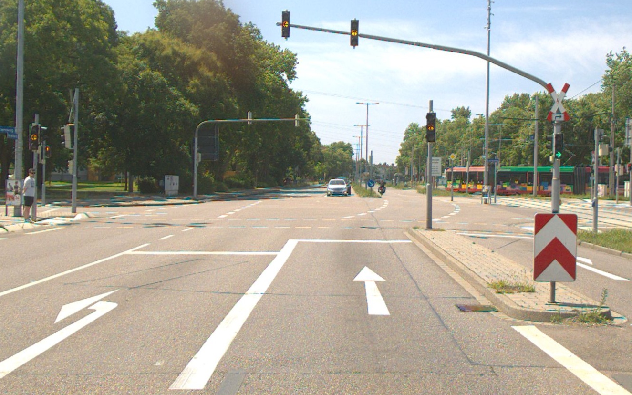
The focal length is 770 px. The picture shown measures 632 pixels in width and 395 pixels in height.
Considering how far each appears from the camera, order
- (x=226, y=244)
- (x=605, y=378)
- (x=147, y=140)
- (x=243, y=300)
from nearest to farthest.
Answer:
(x=605, y=378)
(x=243, y=300)
(x=226, y=244)
(x=147, y=140)

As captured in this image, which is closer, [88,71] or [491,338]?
[491,338]

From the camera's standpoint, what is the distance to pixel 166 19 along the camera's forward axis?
66.1 m

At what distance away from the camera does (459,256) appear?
1410cm

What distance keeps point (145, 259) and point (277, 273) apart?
11.2ft

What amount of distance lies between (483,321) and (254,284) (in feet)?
12.7

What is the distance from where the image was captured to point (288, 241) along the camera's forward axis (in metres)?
18.7

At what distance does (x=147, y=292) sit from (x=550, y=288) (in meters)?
5.46

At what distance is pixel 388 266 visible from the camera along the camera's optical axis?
13519mm

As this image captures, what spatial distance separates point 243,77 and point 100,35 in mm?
14059

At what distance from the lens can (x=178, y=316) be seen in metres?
8.72

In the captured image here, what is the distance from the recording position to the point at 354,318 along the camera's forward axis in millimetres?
8481

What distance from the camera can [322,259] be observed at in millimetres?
14624

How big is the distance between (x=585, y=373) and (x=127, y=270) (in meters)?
8.69

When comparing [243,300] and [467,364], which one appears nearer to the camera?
[467,364]

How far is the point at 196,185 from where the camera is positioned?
6344cm

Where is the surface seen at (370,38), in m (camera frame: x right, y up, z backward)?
(1.83, 5.09, -25.72)

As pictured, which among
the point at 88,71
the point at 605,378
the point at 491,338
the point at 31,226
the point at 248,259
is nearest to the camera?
the point at 605,378

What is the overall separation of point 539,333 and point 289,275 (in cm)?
535

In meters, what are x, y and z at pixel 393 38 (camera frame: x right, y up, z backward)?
(2.62, 5.11, -25.79)

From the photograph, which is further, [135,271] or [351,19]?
[351,19]

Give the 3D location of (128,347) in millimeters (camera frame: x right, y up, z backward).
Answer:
(-1718, -1314, -7179)

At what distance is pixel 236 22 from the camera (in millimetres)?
67483
